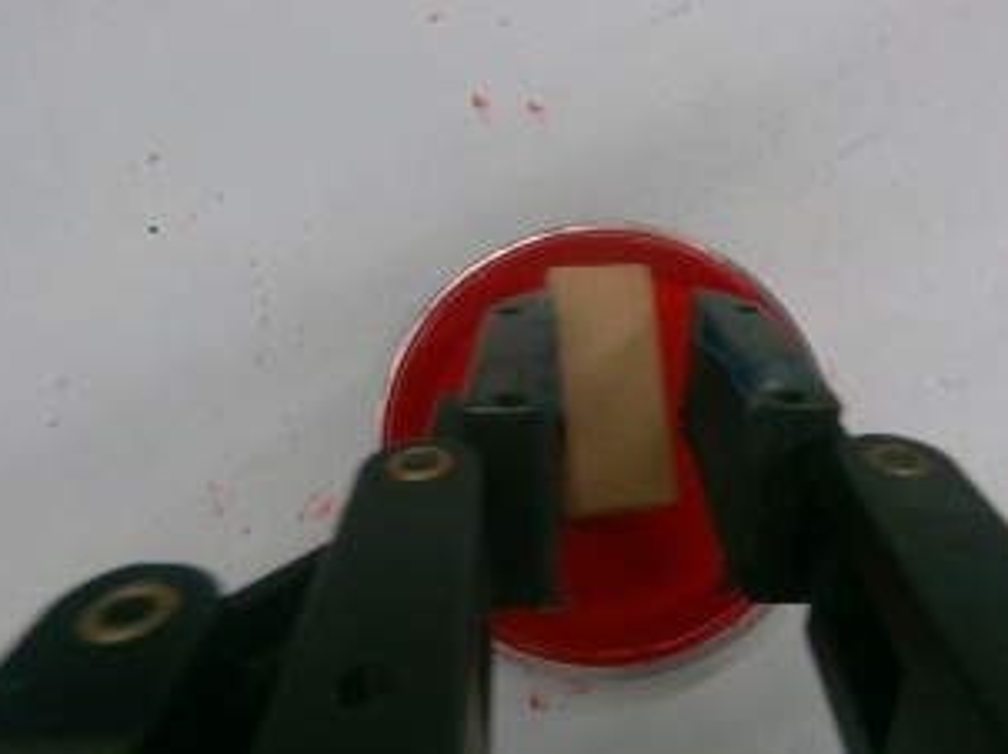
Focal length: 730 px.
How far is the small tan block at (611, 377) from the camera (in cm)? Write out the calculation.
True span ≈ 3.6 cm
Endpoints: (601, 264), (623, 513)
Span in the image = √((623 − 601)² + (513 − 264)²) = 250 px
Distance = focal length × true span ÷ span in the image = 730 × 3.6 ÷ 250 = 10.5 cm
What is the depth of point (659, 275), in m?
0.13
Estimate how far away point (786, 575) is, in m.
0.09
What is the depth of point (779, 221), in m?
0.15
